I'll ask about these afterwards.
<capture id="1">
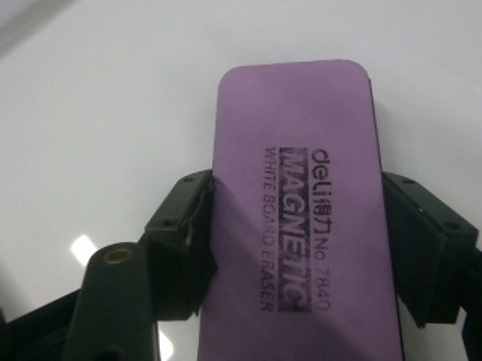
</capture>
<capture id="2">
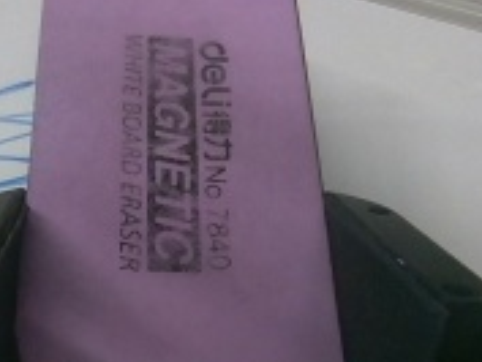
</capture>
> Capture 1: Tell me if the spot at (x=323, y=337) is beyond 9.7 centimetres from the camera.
no
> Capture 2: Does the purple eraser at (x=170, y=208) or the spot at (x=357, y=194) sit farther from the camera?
The spot at (x=357, y=194), I'd say.
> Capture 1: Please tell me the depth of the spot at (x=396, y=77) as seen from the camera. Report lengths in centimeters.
I'd estimate 13.3 centimetres.
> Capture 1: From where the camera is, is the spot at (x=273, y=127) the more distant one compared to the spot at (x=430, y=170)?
no
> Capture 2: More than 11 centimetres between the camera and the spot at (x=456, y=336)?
no
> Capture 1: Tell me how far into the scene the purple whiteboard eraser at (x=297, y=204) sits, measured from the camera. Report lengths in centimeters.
Close to 8.2 centimetres.
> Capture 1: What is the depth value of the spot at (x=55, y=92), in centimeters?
16.4 centimetres from the camera.
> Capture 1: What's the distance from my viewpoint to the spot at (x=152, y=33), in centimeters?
Somewhere near 16.6 centimetres.
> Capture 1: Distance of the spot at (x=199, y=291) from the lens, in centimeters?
7.7 centimetres.
